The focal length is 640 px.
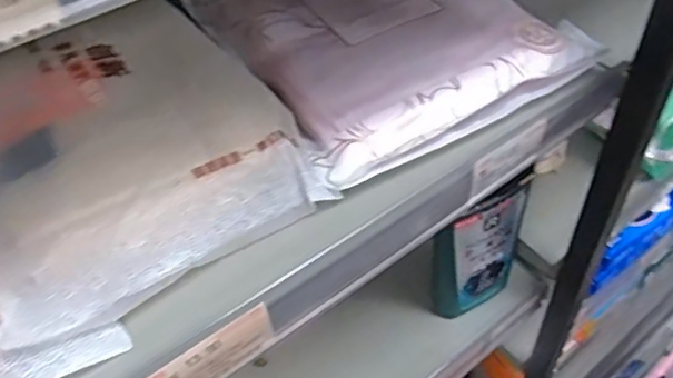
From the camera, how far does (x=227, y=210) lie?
0.911 ft

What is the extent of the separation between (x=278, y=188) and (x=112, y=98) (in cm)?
8.5

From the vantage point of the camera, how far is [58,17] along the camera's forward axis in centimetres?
14.0

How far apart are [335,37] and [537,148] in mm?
129

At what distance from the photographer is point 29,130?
289 mm

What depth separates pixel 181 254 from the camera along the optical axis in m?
0.27

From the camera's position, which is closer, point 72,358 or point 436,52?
point 72,358

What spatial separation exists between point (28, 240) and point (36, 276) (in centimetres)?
1.7

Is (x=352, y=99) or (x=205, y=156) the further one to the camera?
(x=352, y=99)

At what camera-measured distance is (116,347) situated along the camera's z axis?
265mm

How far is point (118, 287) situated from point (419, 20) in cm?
21.8

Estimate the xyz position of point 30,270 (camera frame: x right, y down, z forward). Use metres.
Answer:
(-0.111, 0.029, 0.253)

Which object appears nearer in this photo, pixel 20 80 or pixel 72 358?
pixel 72 358

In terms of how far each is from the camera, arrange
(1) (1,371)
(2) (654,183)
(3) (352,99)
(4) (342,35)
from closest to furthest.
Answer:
(1) (1,371), (3) (352,99), (4) (342,35), (2) (654,183)

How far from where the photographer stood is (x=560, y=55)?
13.45 inches

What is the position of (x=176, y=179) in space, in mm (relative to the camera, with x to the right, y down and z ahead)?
(-65, -5, 274)

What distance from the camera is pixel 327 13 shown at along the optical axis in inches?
14.81

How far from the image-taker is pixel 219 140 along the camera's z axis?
286mm

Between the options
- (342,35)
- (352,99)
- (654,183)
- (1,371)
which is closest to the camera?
(1,371)

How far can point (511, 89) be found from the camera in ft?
1.09

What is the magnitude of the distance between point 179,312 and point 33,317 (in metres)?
0.06

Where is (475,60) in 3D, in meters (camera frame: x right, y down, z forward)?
(0.075, -0.070, 0.336)

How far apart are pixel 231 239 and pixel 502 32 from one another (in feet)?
0.62
